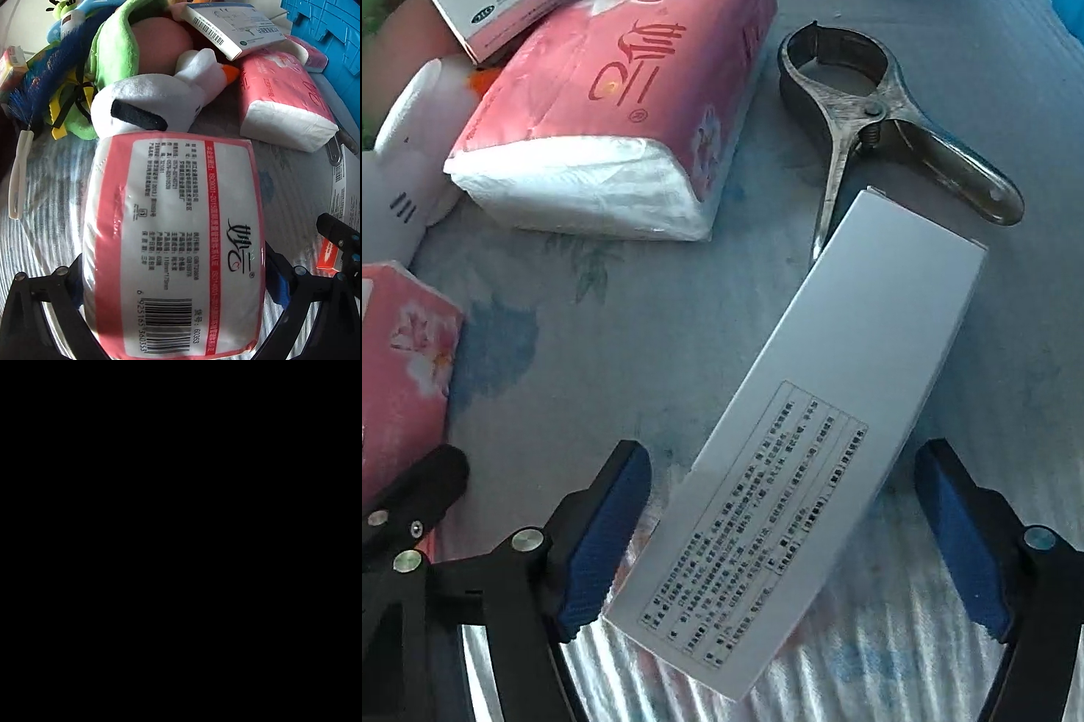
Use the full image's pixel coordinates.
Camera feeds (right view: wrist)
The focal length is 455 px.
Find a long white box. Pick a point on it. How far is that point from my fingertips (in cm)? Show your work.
Where the fingertips would meet: pixel (786, 452), depth ≈ 12.9 cm
Long white box: pixel (806, 450), depth ≈ 9.9 cm
Ahead = object depth − fingertip depth = 9.9 − 12.9 = -3.0 cm
Right of the fingertips ≈ 0.4 cm
Down from the fingertips ≈ -0.9 cm
Straight-line distance = √(ahead² + right² + down²) = √((-3.0)² + 0.4² + (-0.9)²) = 3.2 cm
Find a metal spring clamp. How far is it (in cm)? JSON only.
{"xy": [864, 118], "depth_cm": 13.2}
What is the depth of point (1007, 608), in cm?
5.5
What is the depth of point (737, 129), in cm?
14.4
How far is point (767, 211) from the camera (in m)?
0.15
